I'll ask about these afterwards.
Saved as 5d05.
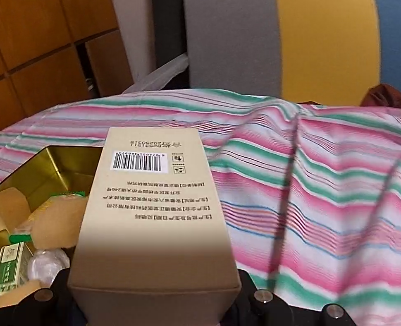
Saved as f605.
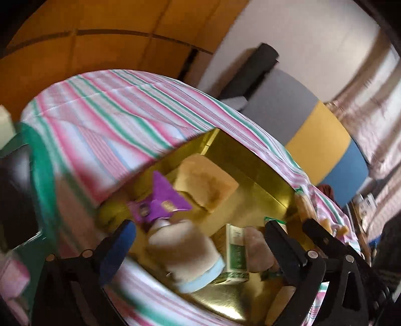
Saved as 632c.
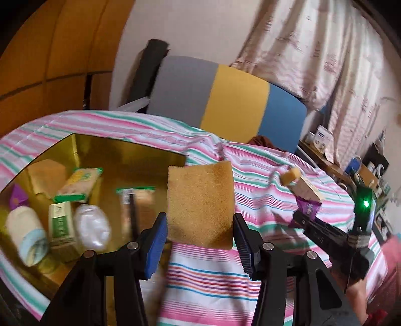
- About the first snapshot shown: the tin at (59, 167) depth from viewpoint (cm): 37.4
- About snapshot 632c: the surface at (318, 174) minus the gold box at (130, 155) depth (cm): 40.8
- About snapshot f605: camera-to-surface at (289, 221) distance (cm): 29.3
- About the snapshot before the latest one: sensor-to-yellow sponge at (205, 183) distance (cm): 19.5
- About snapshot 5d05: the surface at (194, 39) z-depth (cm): 92.6
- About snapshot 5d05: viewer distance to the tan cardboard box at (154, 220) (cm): 8.0
